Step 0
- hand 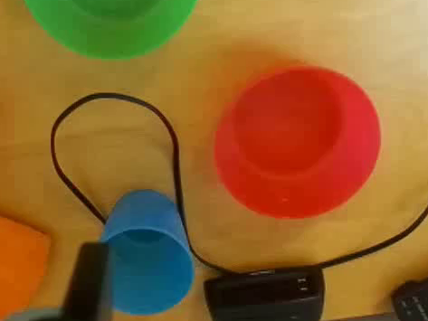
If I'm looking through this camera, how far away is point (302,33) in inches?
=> 19.7
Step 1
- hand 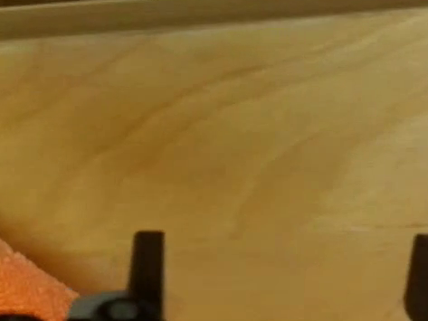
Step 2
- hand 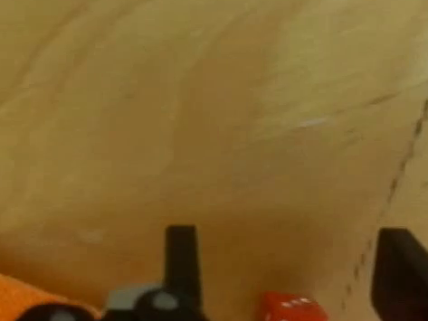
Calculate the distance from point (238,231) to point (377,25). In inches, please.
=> 2.6
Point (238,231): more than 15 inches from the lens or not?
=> No
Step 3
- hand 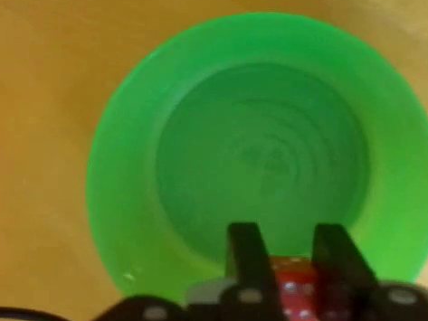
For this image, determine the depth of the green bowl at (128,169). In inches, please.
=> 10.1
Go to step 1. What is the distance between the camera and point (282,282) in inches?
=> 8.4
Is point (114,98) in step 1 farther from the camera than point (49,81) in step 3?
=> No
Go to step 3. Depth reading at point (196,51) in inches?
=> 9.3
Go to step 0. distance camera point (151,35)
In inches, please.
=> 18.4
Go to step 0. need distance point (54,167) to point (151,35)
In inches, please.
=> 5.6
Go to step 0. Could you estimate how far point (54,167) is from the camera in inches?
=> 20.9
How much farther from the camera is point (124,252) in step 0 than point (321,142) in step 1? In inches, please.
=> 13.7
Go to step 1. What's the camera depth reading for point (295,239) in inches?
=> 8.3
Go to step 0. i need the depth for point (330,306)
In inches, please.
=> 24.1
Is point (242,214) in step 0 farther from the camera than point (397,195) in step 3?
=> Yes
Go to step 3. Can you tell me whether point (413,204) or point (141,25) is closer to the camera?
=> point (413,204)
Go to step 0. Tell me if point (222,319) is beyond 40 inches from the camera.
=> No
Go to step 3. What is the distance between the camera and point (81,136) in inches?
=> 10.8
